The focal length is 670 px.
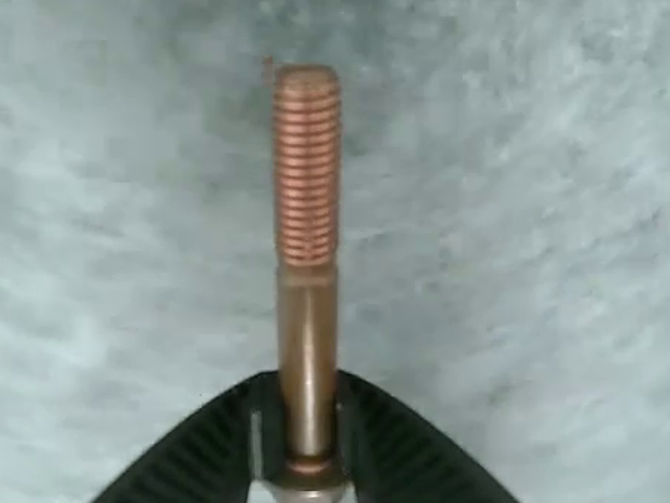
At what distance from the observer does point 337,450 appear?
12.3cm

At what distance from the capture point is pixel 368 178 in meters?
0.160

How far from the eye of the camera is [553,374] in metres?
0.188

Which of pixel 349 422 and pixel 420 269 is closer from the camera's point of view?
pixel 349 422

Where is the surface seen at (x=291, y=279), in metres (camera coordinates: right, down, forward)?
(-0.007, 0.005, 0.114)

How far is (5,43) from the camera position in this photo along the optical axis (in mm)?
144

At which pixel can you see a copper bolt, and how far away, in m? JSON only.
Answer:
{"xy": [309, 218], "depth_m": 0.109}

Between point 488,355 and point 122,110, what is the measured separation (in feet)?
0.371

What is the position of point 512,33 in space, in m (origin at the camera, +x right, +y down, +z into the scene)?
(0.038, -0.046, 0.145)

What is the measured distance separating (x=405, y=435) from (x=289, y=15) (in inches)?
3.48

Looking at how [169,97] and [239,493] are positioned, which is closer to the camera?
[239,493]

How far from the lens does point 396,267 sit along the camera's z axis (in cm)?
17.1

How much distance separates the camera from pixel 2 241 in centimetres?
16.6

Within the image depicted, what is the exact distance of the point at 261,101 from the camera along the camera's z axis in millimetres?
151

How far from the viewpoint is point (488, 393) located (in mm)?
191

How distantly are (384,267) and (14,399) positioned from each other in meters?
0.111

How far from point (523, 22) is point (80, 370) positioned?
5.60 inches

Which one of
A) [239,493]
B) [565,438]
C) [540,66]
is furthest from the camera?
[565,438]
